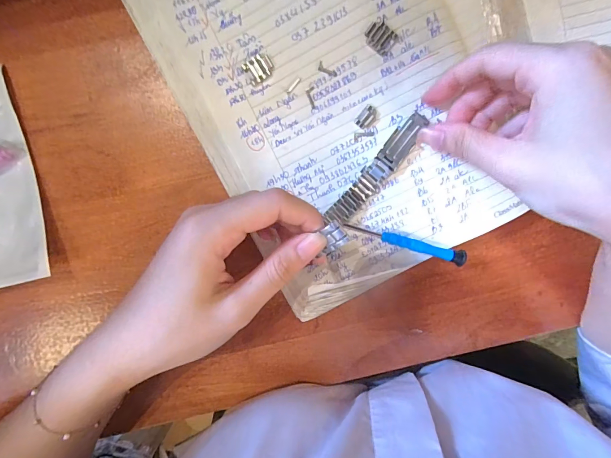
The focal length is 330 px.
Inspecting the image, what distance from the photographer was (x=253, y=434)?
182 millimetres

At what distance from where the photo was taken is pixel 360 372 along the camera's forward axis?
232 millimetres

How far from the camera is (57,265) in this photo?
0.705 ft

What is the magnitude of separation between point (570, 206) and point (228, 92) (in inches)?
7.53

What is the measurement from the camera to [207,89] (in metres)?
0.204

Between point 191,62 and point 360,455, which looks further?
point 191,62

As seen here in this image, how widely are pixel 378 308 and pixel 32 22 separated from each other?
0.289m

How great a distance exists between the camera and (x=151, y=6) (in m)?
0.196

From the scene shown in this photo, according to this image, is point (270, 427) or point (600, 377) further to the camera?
point (600, 377)

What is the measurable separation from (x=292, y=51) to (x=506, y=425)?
0.815 feet

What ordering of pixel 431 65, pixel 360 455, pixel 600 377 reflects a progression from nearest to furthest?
pixel 360 455 → pixel 431 65 → pixel 600 377

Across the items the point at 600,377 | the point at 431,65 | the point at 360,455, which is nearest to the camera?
the point at 360,455

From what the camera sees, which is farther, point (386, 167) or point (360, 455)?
point (386, 167)

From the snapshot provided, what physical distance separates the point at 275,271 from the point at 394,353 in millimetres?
126

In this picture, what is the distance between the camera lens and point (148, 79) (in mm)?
208

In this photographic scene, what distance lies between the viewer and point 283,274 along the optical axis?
0.161 metres

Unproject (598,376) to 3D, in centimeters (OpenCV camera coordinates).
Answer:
(20.2, 10.2, 22.4)

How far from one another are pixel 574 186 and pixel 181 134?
0.696ft

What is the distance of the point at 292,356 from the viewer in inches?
9.03

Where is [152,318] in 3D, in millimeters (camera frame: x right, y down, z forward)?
(-69, 41, 147)

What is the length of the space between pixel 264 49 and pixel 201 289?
0.150 metres

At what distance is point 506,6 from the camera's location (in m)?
0.198

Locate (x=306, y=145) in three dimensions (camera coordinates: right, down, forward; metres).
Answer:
(0.000, -0.054, 0.210)
